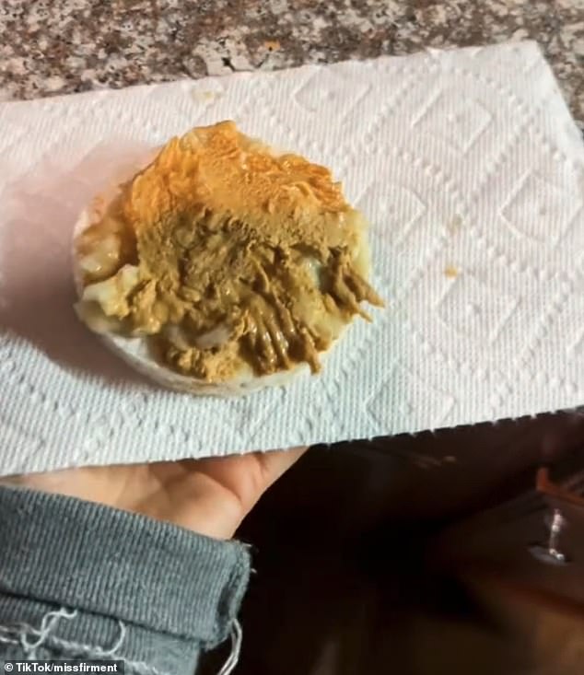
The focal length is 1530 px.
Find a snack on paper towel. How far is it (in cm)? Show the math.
Location: (223, 265)
Endpoints: (76, 271), (367, 257)
Size in pixels = sqrt((367 - 76)^2 + (271 - 257)^2) = 291 px
Actual size: about 9.0 cm
Distance from the camera = focal length * actual size / size in pixels = 1530 * 9.0 / 291 = 47.3 cm
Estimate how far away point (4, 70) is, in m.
0.524
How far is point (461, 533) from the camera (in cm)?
62.9
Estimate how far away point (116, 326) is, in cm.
47.3
